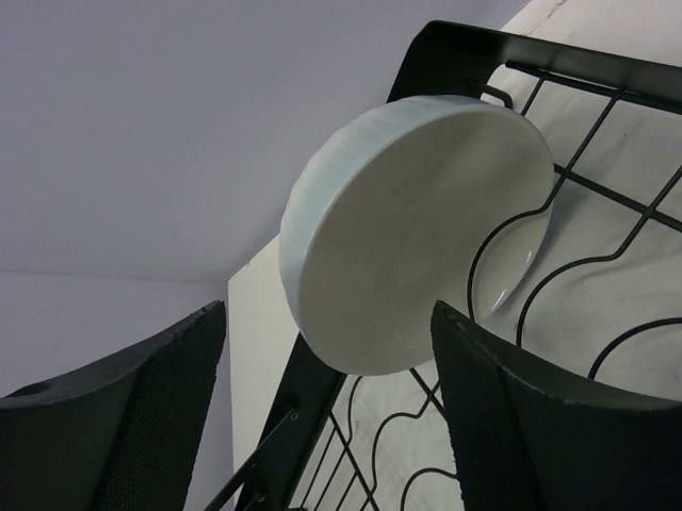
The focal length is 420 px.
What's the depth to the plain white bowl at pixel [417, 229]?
About 16.5 cm
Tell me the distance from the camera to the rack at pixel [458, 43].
About 17.4 cm
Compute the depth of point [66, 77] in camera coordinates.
About 26.4 cm
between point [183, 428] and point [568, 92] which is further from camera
Point [568, 92]
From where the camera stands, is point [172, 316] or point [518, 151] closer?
Point [518, 151]
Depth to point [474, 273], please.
About 19.5 cm
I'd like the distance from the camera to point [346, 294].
About 16.4 cm
